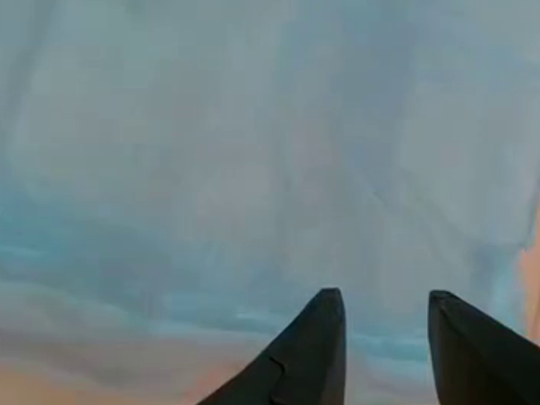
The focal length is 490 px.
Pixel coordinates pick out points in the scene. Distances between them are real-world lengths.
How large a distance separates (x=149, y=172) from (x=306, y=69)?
9.5 centimetres

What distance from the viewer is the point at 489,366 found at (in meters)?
0.07

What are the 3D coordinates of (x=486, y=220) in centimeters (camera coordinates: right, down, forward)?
(13.0, 1.0, 28.2)

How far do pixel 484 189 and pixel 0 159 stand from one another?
24.4 cm

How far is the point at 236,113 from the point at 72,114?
0.07m

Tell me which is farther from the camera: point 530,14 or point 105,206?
point 530,14

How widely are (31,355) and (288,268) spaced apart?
0.360 ft

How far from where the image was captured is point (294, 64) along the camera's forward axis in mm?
253

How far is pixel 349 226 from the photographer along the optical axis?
251 millimetres

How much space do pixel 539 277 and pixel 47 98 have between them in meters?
0.28

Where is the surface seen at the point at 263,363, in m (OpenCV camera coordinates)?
(-0.001, 0.023, 0.070)

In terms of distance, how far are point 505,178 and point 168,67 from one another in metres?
0.20

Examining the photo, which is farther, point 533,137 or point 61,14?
point 533,137

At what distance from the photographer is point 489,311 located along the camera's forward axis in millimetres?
274

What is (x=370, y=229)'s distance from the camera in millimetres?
255

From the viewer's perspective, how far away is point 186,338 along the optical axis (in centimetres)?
21.8

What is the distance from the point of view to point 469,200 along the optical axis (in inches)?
10.97

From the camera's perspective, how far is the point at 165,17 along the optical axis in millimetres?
235

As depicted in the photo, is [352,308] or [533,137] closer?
[352,308]

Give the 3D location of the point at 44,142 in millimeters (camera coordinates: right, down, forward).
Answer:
(-88, -24, 212)

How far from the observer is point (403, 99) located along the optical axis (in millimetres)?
272
